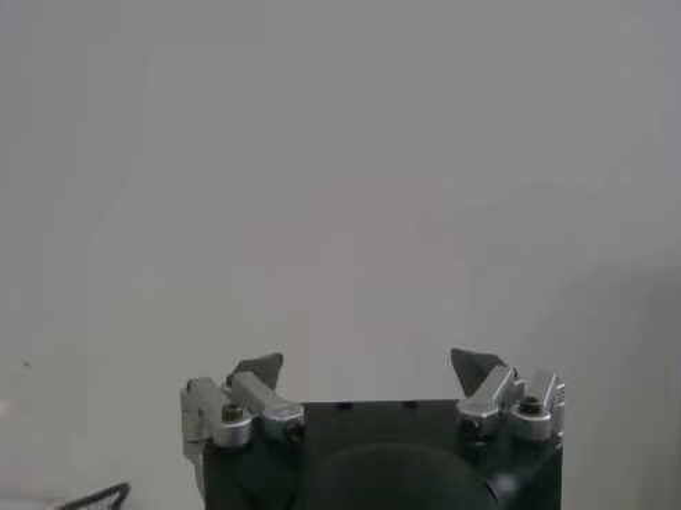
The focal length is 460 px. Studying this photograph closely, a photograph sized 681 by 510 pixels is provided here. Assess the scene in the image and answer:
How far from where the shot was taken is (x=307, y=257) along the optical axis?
51.7cm

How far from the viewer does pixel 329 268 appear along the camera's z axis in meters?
0.52

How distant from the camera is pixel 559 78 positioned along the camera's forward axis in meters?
0.56

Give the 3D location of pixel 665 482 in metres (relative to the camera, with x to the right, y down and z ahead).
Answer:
(0.389, 0.273, 0.522)

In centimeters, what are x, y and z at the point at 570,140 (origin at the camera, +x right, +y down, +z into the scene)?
(28.3, -14.0, 55.1)

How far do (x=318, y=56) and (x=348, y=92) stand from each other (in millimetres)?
55

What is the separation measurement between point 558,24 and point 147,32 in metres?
0.49

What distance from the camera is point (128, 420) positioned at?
0.49 metres

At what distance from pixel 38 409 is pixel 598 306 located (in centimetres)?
64.0

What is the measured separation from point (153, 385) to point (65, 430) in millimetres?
99

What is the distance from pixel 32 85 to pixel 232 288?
0.32 metres

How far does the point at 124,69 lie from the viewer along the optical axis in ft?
1.72

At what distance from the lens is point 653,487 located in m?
0.52

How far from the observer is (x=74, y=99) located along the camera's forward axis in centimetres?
51.9

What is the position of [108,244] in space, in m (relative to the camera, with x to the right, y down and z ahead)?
(-0.252, -0.011, 0.506)

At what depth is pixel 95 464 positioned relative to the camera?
483 mm

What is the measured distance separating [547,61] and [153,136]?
1.566 feet

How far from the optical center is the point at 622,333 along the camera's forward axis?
21.10 inches
